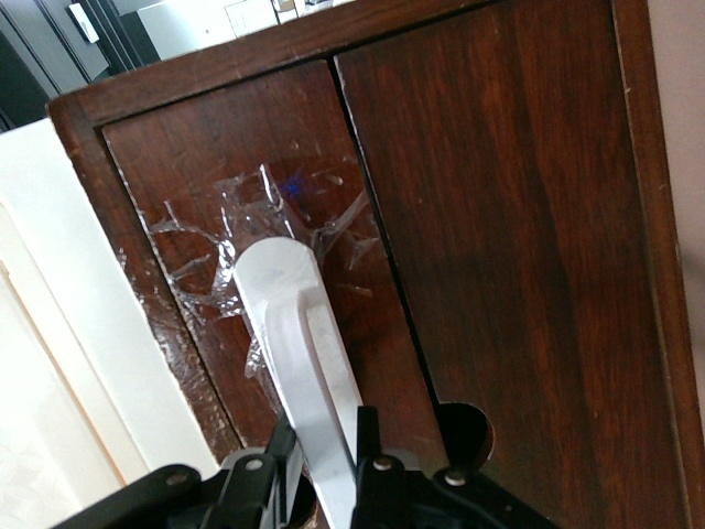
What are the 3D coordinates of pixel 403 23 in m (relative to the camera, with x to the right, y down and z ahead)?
(0.017, -0.087, 0.150)

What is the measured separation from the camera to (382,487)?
10.4 centimetres

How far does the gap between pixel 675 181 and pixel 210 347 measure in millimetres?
202

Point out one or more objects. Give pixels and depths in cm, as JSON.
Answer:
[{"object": "white bar handle", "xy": [293, 331], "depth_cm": 13.8}]

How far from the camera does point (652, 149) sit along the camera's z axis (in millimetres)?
175

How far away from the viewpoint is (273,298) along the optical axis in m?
0.156

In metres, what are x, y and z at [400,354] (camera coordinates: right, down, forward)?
(0.019, 0.035, 0.179)

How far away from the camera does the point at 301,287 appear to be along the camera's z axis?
0.517ft

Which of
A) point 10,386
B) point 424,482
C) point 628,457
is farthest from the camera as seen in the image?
point 628,457

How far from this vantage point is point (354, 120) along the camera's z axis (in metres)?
0.156

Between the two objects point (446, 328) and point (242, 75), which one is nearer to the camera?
point (242, 75)

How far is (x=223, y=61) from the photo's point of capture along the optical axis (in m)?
0.144

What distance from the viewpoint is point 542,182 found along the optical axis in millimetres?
173

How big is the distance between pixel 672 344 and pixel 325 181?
7.04 inches

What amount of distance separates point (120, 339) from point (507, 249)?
161mm

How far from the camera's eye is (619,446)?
0.699 ft

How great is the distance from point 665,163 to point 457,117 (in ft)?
0.304
